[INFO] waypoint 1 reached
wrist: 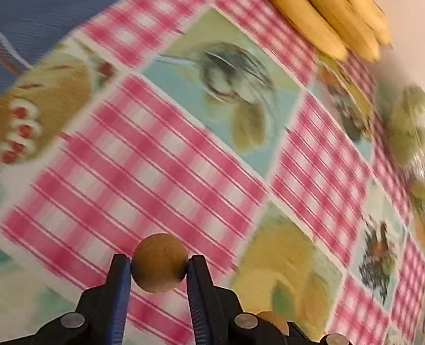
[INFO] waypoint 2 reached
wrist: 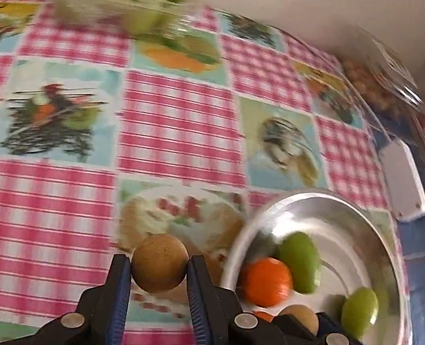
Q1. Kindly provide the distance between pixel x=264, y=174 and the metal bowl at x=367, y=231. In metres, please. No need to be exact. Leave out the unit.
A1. 0.14

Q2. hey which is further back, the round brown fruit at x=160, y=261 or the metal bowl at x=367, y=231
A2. metal bowl

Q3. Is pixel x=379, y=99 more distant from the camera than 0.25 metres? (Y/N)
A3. Y

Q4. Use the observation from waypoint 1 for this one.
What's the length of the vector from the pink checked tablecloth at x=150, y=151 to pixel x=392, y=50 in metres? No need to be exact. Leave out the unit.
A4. 0.42

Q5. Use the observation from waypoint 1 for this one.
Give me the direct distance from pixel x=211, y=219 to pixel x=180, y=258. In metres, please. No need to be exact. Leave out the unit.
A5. 0.07

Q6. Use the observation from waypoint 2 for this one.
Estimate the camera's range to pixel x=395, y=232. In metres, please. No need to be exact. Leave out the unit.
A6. 0.37

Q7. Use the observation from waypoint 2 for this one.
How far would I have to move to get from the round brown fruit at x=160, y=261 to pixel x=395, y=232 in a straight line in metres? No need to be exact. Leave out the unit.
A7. 0.39

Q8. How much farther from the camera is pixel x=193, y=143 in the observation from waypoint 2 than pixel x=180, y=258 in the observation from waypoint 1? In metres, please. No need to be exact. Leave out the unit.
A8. 0.17

